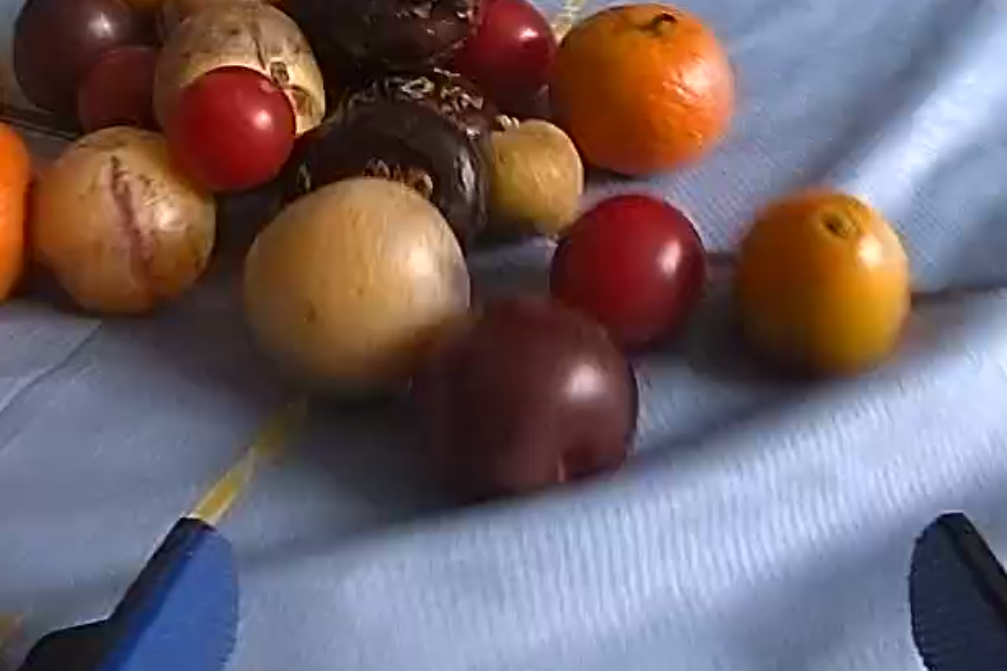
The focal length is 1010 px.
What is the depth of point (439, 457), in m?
0.174
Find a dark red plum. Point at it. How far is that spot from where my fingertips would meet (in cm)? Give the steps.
Where the fingertips would meet: pixel (586, 540), depth ≈ 12.9 cm
Dark red plum: pixel (532, 400), depth ≈ 16.8 cm
Ahead = object depth - fingertip depth = 16.8 - 12.9 = 3.9 cm
Right of the fingertips ≈ -0.9 cm
Down from the fingertips ≈ -1.3 cm
Straight-line distance = √(ahead² + right² + down²) = √(3.9² + (-0.9)² + (-1.3)²) = 4.2 cm
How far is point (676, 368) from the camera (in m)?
0.210
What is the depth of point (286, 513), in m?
0.175
